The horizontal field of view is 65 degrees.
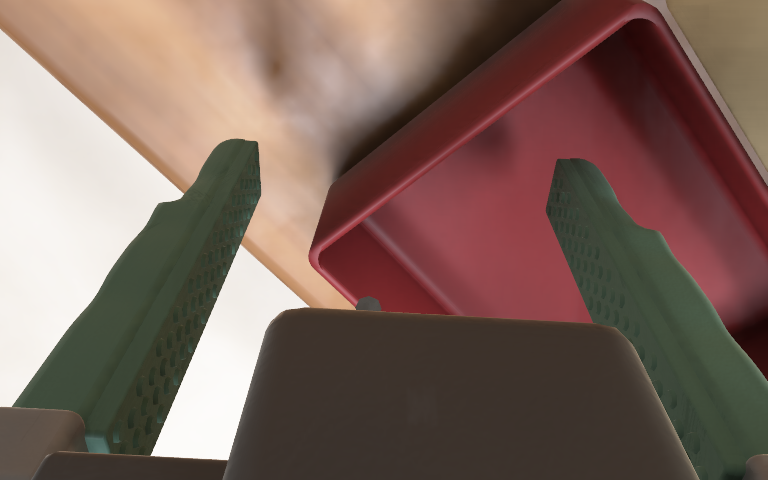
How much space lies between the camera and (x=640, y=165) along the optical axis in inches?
7.75

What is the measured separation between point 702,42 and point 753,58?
1.3cm

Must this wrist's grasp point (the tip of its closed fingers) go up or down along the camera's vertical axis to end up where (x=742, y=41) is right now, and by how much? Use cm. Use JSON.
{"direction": "up", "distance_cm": 2.2}

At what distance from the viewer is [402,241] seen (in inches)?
8.55

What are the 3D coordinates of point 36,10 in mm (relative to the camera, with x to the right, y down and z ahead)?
(-108, -71, 186)

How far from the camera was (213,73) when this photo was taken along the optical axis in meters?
0.193

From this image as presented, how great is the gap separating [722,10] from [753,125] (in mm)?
34

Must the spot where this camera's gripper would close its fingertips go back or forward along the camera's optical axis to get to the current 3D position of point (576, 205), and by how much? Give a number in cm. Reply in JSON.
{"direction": "back", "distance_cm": 2.3}

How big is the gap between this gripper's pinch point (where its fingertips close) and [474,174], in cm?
4.2

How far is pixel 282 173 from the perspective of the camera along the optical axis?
20.9cm

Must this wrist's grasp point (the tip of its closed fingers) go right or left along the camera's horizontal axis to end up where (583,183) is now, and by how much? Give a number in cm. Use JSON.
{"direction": "right", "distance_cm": 4.4}

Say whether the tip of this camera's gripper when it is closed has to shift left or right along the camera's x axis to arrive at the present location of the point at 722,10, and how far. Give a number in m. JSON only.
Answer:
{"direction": "right", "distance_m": 0.060}

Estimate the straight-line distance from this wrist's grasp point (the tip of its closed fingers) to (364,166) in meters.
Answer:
0.029

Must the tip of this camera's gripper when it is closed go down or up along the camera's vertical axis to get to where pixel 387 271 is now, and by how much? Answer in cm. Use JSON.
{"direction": "down", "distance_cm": 2.9}

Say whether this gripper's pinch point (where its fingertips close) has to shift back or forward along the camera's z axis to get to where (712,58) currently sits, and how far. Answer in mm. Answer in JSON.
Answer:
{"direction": "back", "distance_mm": 36}

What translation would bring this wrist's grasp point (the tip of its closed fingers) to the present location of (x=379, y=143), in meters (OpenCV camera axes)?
(-0.008, -0.015, 0.034)

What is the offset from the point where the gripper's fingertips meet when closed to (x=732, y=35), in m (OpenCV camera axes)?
(0.064, -0.023, -0.047)

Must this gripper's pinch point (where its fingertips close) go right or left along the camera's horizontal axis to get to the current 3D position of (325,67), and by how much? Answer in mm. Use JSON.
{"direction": "left", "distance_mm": 25}

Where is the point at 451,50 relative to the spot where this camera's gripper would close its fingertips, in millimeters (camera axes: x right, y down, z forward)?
(15, -41, 17)
